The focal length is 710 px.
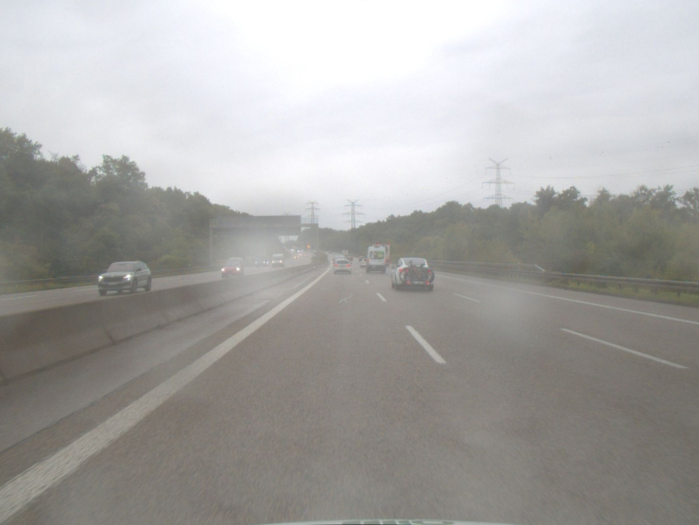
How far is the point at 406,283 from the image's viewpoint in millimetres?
33525

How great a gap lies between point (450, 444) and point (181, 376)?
4588 millimetres

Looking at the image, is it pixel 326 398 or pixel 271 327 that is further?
pixel 271 327

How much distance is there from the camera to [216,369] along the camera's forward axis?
991 cm

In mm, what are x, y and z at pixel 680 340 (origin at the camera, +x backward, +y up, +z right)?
(-13497, -1436, 6379)

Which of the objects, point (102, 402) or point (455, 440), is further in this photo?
point (102, 402)

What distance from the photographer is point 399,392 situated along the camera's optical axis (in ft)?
26.7

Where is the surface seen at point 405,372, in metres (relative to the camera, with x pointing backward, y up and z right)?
(-9.65, -1.43, 0.76)

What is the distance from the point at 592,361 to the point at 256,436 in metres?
6.50

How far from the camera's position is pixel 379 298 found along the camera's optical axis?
2732 cm

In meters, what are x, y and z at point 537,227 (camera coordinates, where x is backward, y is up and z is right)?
(-59.78, 2.83, 16.02)

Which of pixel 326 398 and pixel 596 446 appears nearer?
pixel 596 446

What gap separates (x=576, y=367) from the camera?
987 centimetres

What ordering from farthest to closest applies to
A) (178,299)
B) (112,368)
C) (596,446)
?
(178,299) > (112,368) > (596,446)

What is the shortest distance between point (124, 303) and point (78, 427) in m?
7.80

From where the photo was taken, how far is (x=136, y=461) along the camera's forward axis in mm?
5418

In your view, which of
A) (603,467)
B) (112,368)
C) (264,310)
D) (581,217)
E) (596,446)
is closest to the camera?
(603,467)

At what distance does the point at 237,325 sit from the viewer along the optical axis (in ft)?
54.1

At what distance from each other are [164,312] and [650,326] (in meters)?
11.4

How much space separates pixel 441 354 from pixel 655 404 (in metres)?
4.20

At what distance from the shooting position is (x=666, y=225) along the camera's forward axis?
47.5 metres

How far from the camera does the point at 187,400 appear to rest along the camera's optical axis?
7709mm

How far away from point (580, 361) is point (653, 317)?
30.2 ft
